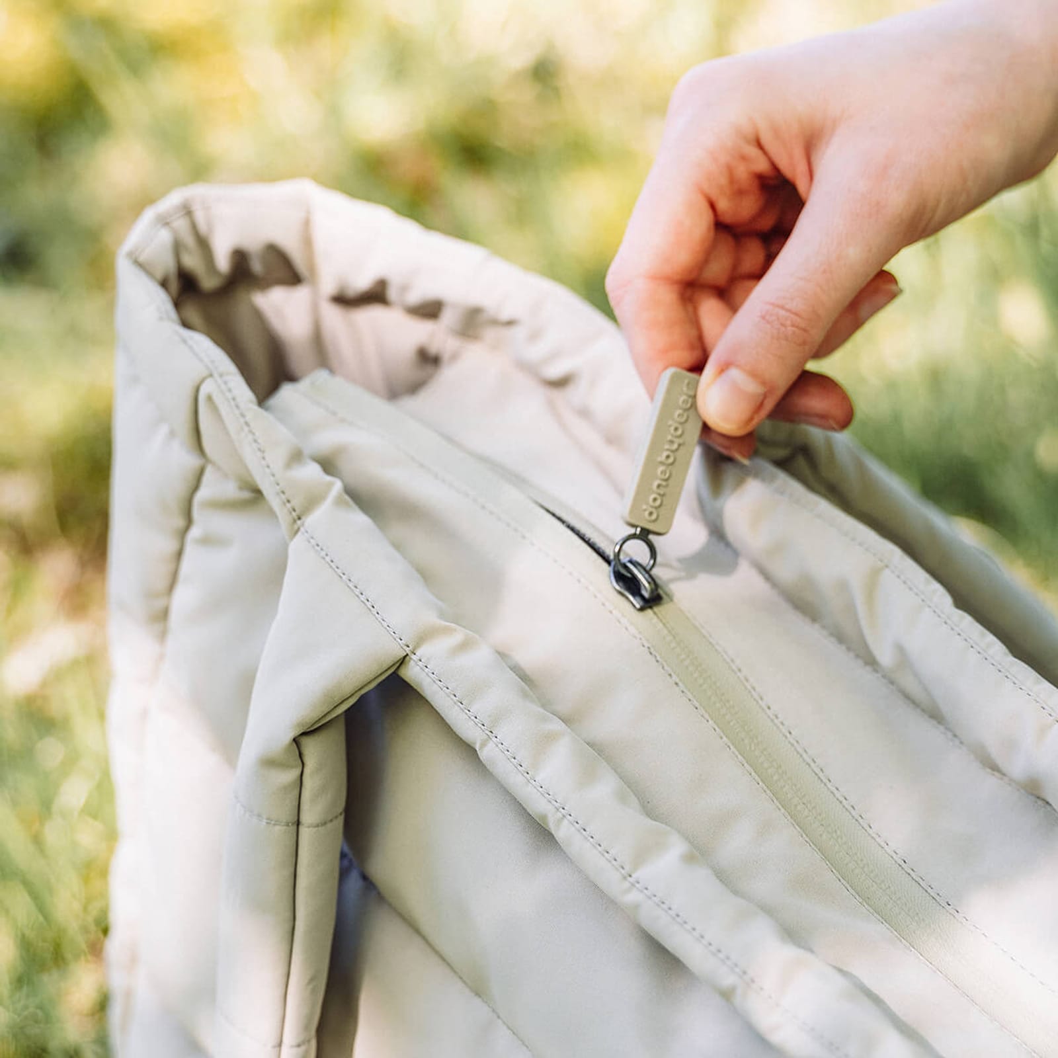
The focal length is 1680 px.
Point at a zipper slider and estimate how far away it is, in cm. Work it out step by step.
Position in the image: (656, 484)
Endpoints: (629, 600), (684, 371)
Apparent size = sqrt((684 - 629)**2 + (600 - 371)**2) = 236 px
Actual size ~ 5.4 cm
Depth = focal length * actual size / apparent size = 1680 * 5.4 / 236 = 38.4 cm
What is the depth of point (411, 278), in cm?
44.6
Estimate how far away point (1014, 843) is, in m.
0.342
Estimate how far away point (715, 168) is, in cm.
42.2
